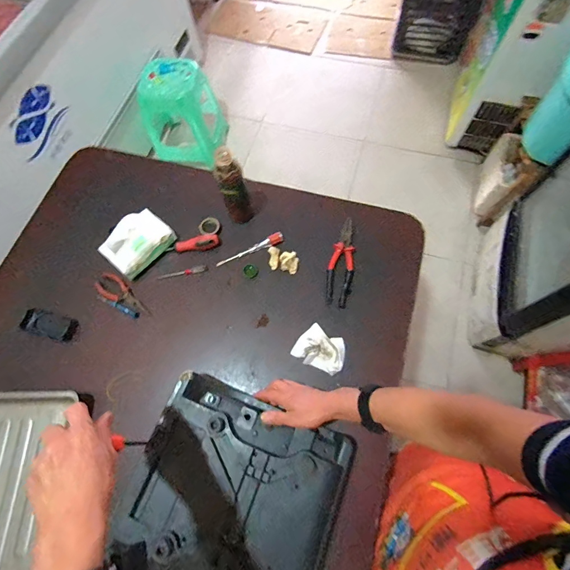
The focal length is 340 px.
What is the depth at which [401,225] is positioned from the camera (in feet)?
2.598

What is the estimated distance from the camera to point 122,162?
938 millimetres

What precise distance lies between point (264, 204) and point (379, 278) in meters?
0.331

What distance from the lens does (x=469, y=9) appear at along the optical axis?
1689 mm

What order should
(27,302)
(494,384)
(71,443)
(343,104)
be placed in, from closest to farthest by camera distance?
(71,443) → (27,302) → (494,384) → (343,104)

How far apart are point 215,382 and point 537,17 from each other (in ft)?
5.121

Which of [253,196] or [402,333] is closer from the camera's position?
[402,333]

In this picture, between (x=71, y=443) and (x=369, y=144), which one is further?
(x=369, y=144)

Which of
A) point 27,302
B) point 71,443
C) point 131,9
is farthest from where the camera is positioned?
point 131,9

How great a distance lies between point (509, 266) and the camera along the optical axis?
4.292ft

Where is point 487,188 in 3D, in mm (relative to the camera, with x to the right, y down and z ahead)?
(892, -425, 1477)

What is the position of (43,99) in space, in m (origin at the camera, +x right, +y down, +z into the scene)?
(-0.867, -0.668, 1.194)

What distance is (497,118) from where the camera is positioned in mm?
1432

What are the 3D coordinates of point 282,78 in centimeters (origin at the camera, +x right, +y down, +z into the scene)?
(-1.3, -119.0, 191.5)

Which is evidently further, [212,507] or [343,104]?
[343,104]

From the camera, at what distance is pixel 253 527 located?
0.557m

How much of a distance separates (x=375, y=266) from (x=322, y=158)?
1.155 m

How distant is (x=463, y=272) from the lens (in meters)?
1.509

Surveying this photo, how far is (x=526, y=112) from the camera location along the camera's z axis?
4.411ft

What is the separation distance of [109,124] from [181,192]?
927mm

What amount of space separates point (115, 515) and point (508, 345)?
130.7cm

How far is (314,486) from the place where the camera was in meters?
0.569

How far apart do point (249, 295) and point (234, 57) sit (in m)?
1.813
